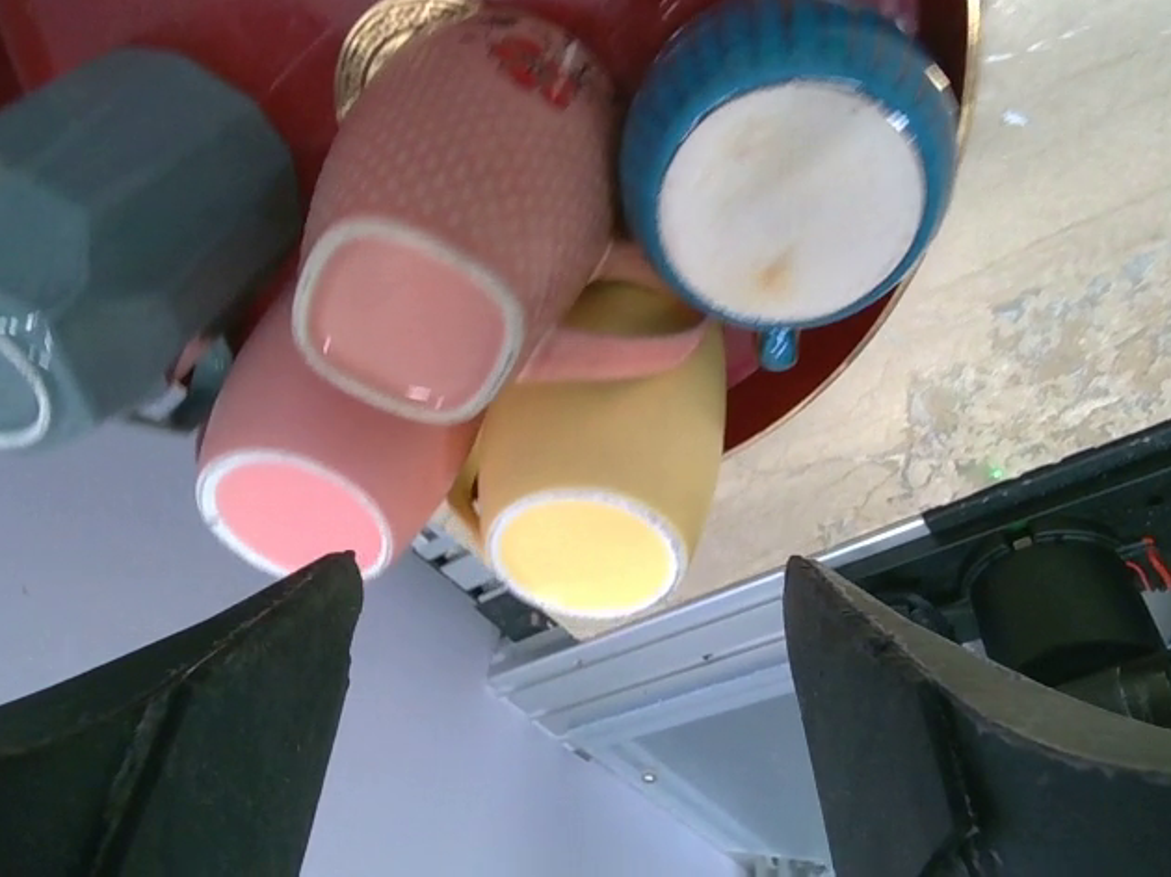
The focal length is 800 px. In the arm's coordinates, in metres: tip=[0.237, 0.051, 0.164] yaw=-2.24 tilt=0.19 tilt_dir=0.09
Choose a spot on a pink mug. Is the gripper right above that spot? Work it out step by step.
Pink mug: at (461, 203)
Going straight down, the gripper lands at: (628, 316)
Error right in the image ≈ -0.033 m
Error up in the image ≈ 0.042 m
Image right, in the arm's axes = (cos(yaw), sin(yaw)) = (cos(-2.24), sin(-2.24)) = (-0.620, -0.784)
Image up, in the arm's axes = (-sin(yaw), cos(yaw)) = (0.784, -0.620)
Move = error right × image right + error up × image up = -0.033 × (-0.620, -0.784) + 0.042 × (0.784, -0.620) = (0.053, 0.000) m
Goal = tip + move = (0.237, 0.051) + (0.053, 0.000) = (0.290, 0.051) m
Length of the move = √(0.053² + 0.000²) = 0.053 m
Lined up (within 0.02 m)? 0.053 ≥ 0.02, so no
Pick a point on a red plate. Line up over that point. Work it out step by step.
Red plate: at (2, 36)
Going straight down, the gripper lands at: (628, 316)
Error right in the image ≈ -0.204 m
Error up in the image ≈ 0.049 m
Image right, in the arm's axes = (cos(yaw), sin(yaw)) = (cos(-2.24), sin(-2.24)) = (-0.620, -0.784)
Image up, in the arm's axes = (-sin(yaw), cos(yaw)) = (0.784, -0.620)
Move = error right × image right + error up × image up = -0.204 × (-0.620, -0.784) + 0.049 × (0.784, -0.620) = (0.165, 0.130) m
Goal = tip + move = (0.237, 0.051) + (0.165, 0.130) = (0.402, 0.181) m
Length of the move = √(0.165² + 0.130²) = 0.210 m
Lined up to begin with (within 0.02 m)? 0.210 ≥ 0.02, so no
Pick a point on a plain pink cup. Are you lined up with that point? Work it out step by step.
Plain pink cup: at (326, 476)
Going straight down, the gripper lands at: (628, 316)
Error right in the image ≈ -0.073 m
Error up in the image ≈ -0.028 m
Image right, in the arm's axes = (cos(yaw), sin(yaw)) = (cos(-2.24), sin(-2.24)) = (-0.620, -0.784)
Image up, in the arm's axes = (-sin(yaw), cos(yaw)) = (0.784, -0.620)
Move = error right × image right + error up × image up = -0.073 × (-0.620, -0.784) + (-0.028) × (0.784, -0.620) = (0.023, 0.075) m
Goal = tip + move = (0.237, 0.051) + (0.023, 0.075) = (0.260, 0.126) m
Length of the move = √(0.023² + 0.075²) = 0.078 m
Lined up (within 0.02 m)? 0.078 ≥ 0.02, so no
